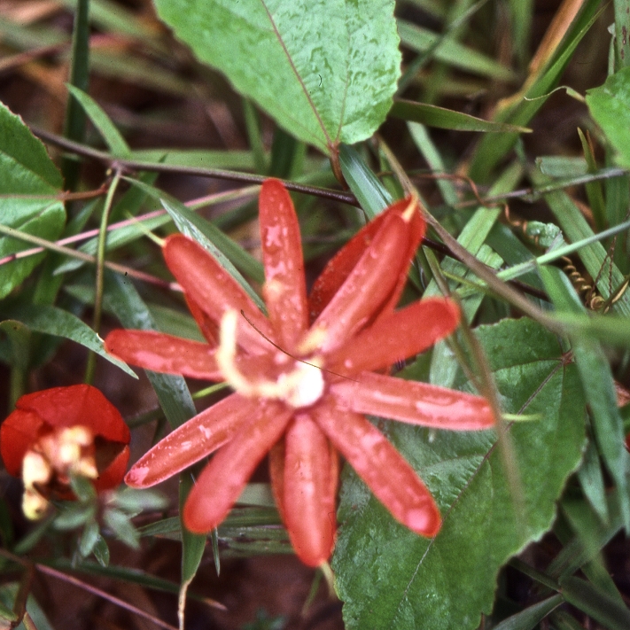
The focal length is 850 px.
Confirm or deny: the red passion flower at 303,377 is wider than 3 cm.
yes
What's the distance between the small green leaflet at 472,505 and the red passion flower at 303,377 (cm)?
About 4 cm.
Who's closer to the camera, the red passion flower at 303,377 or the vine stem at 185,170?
The red passion flower is in front.
